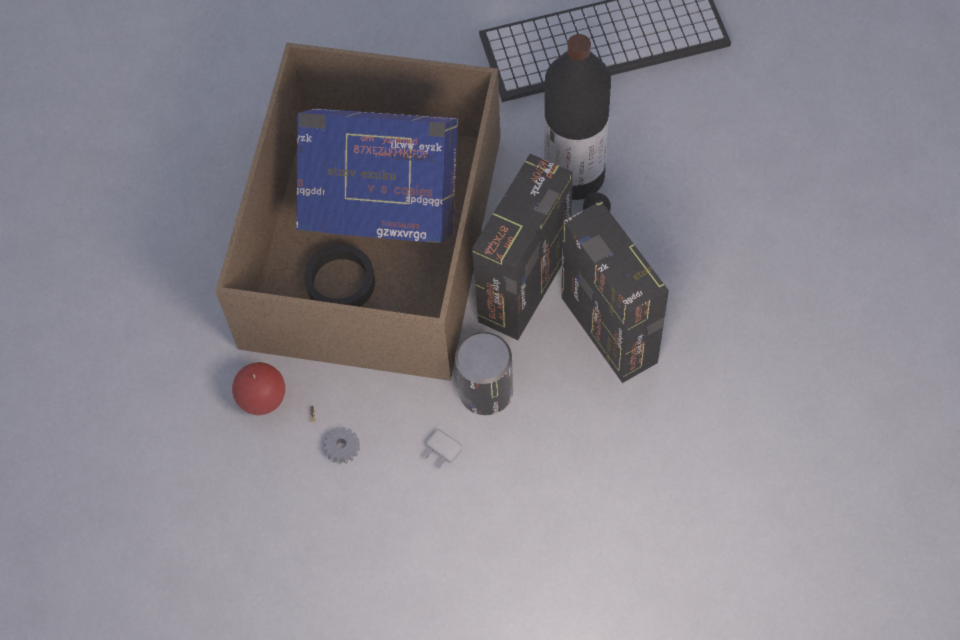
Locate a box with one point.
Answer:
[376,175]

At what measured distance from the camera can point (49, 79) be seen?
2430mm

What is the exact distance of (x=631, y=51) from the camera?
7.861 ft

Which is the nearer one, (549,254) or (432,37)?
(549,254)

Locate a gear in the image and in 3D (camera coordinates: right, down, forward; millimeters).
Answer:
[341,452], at (-183, 175, 2117)

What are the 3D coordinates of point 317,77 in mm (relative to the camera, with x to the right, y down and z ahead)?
(-232, -347, 2287)

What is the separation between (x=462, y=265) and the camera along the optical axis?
83.65 inches

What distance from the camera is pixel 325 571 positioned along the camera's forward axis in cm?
205.9

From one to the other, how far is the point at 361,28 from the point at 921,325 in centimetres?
94.6

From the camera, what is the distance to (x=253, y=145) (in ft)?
7.75

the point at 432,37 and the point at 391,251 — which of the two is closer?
the point at 391,251

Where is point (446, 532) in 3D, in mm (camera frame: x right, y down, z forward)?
(-44, 276, 2077)

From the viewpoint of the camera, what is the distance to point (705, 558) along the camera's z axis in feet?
6.72

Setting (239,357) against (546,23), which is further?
(546,23)

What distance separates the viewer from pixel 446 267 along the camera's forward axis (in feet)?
7.39

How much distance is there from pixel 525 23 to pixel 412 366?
601 millimetres

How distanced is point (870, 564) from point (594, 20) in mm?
917

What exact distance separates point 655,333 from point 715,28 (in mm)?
577

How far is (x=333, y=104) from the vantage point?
234.1 centimetres
